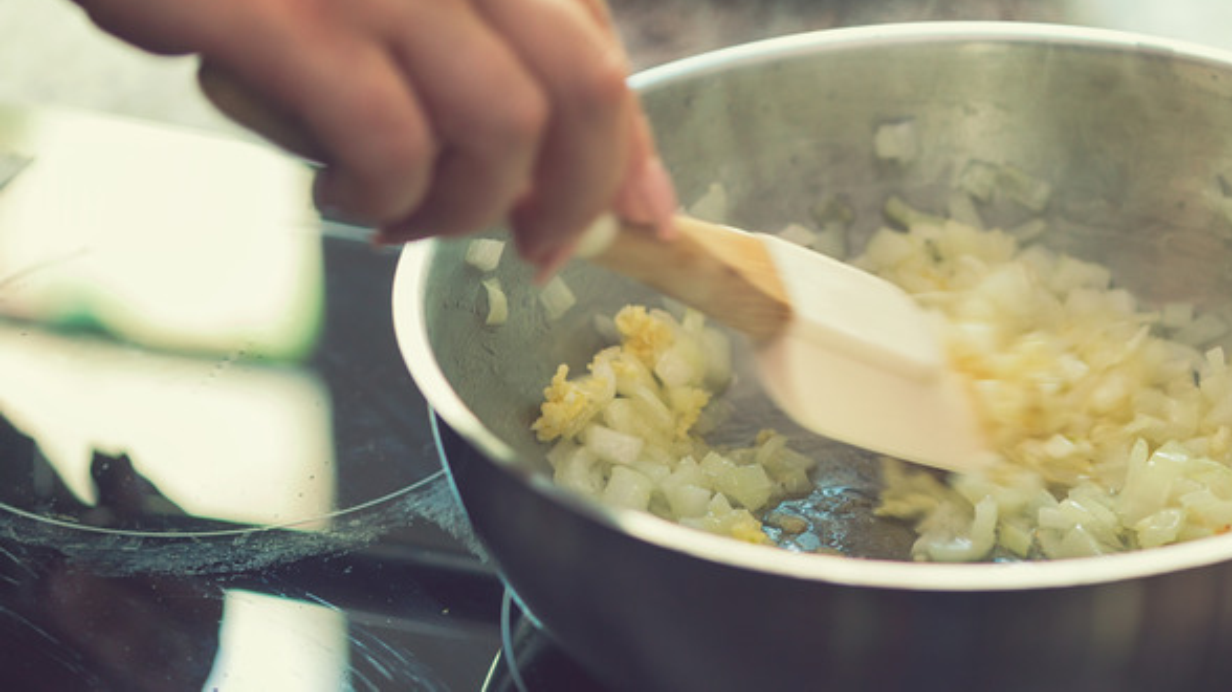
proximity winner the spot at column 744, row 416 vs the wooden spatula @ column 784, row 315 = The wooden spatula @ column 784, row 315.
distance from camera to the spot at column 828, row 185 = 56.4 cm.
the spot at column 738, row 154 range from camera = 54.4 cm.
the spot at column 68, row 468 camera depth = 51.6 cm.
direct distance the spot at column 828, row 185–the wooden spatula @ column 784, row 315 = 10.8 cm.
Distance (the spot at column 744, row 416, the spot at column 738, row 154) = 6.2 cm.
